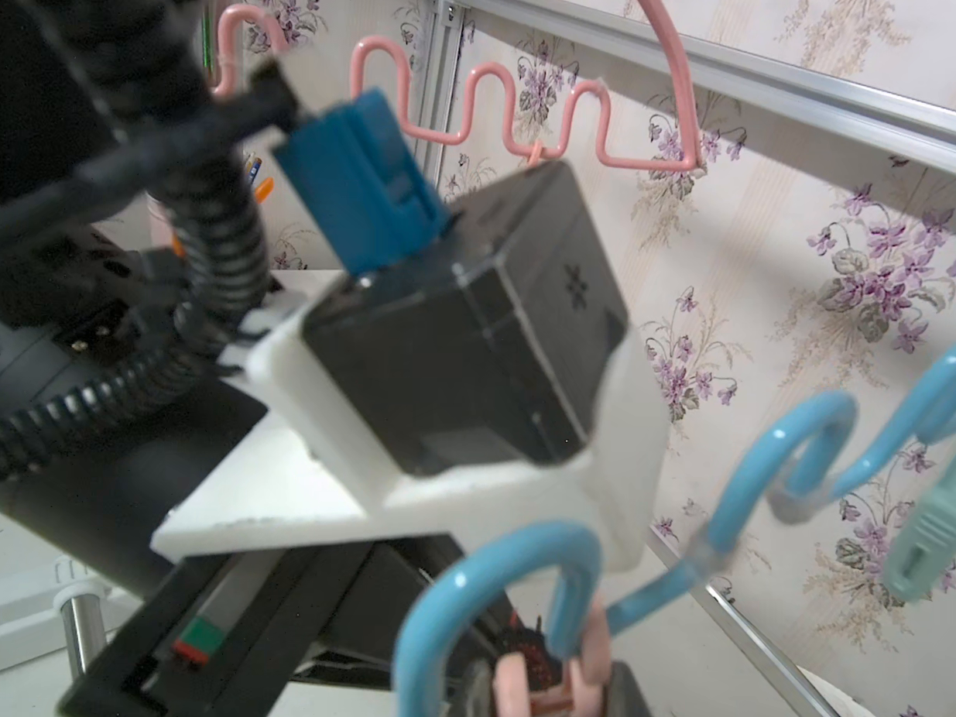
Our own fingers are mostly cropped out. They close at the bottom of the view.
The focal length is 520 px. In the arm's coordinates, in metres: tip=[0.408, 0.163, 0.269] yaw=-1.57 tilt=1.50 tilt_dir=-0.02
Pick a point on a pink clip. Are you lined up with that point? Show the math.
Pink clip: at (546, 711)
Where the gripper would land if lowered vertically: (545, 691)
Gap right in the picture ≈ -0.002 m
Gap up in the picture ≈ -0.009 m
Picture right, in the arm's axes = (cos(yaw), sin(yaw)) = (cos(-1.57), sin(-1.57)) = (0.001, -1.000)
Picture up, in the arm's axes = (-sin(yaw), cos(yaw)) = (1.000, 0.001)
Move = gap right × picture right + gap up × picture up = -0.002 × (0.001, -1.000) + (-0.009) × (1.000, 0.001) = (-0.009, 0.002) m
Target = tip + move = (0.408, 0.163) + (-0.009, 0.002) = (0.399, 0.165) m
Length of the move = √((-0.009)² + 0.002²) = 0.009 m
Lined up (within 0.02 m)? 0.009 < 0.02, so yes
